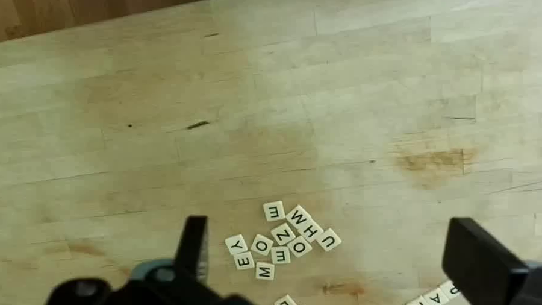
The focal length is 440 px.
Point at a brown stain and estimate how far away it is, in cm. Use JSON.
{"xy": [432, 166], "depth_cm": 39.9}
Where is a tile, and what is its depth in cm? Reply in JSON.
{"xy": [285, 304], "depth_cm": 47.0}
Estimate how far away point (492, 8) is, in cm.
34.9
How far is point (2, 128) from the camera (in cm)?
45.0
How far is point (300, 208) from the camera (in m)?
0.43
